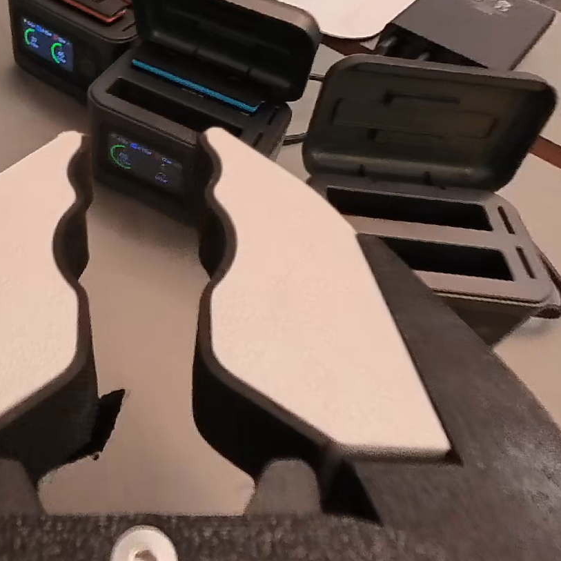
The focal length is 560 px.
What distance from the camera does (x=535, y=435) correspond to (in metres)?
0.08

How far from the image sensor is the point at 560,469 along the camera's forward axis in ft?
0.25

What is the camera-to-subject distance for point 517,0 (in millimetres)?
370

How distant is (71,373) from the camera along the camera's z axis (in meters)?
0.07

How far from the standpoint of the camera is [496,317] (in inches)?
8.01

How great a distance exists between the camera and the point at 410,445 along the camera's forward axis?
0.240 ft

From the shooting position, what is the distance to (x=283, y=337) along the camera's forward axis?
8.1 cm

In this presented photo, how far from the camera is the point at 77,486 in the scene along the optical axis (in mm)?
174

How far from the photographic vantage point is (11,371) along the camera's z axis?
0.224 feet
